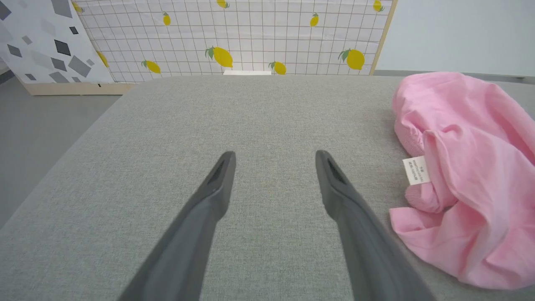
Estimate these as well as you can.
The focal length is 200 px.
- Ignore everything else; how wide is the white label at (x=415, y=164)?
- 2 cm
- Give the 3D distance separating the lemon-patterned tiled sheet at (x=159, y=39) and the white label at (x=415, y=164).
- 100 cm
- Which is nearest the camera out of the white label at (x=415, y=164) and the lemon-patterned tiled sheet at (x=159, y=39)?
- The white label
